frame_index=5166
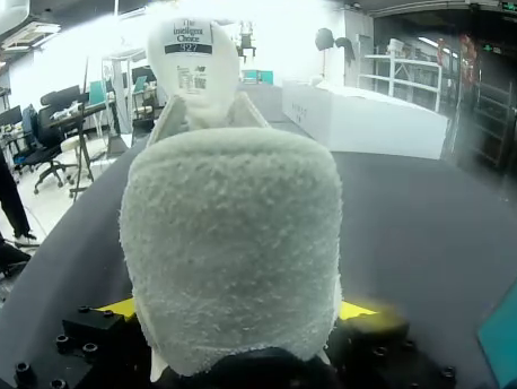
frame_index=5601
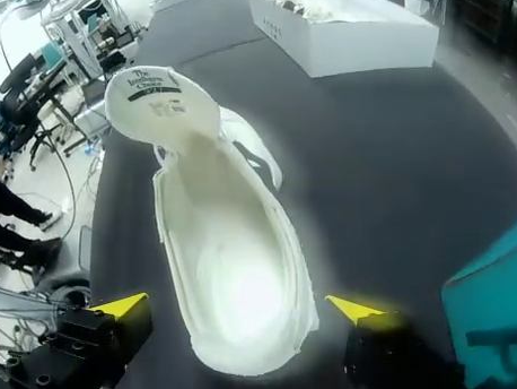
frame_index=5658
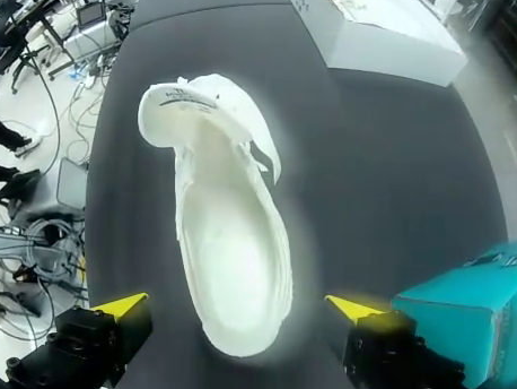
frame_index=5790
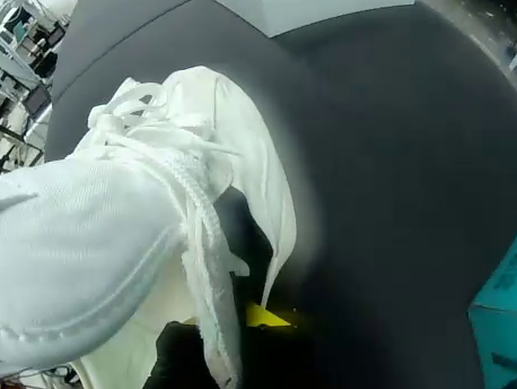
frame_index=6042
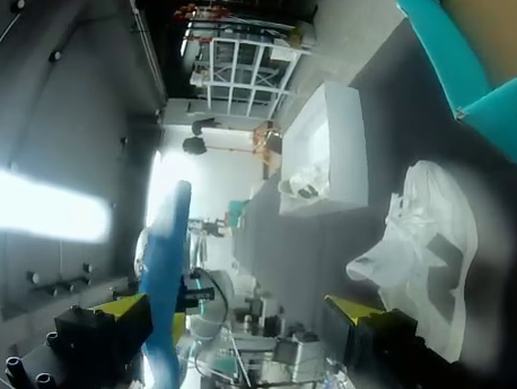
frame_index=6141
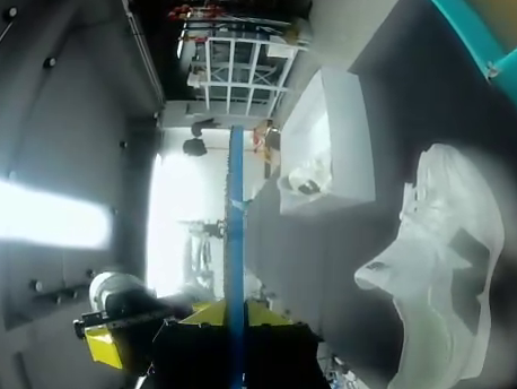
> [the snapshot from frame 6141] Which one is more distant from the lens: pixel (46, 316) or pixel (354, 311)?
pixel (46, 316)
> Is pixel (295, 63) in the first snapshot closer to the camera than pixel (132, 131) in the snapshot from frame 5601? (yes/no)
no
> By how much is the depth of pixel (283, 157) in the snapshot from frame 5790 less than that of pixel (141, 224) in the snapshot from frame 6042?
422.3 centimeters
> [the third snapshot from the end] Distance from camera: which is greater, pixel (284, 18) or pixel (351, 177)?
pixel (284, 18)
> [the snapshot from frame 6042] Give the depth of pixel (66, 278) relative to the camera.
about 237.5 centimeters
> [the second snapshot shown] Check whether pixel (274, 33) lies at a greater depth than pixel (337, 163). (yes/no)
yes
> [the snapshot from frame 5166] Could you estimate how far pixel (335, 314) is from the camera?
about 7.3 centimeters
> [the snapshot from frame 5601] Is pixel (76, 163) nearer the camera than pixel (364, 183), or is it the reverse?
pixel (364, 183)
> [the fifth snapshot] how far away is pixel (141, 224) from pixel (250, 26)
about 410.2 centimeters
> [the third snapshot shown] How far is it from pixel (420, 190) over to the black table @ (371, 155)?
about 8.9 centimeters
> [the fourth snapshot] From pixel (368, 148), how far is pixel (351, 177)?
about 3.1 centimeters
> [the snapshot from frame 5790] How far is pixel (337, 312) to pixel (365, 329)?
about 2.7 centimeters
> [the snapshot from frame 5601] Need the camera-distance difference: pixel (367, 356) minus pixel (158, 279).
about -15.8 centimeters
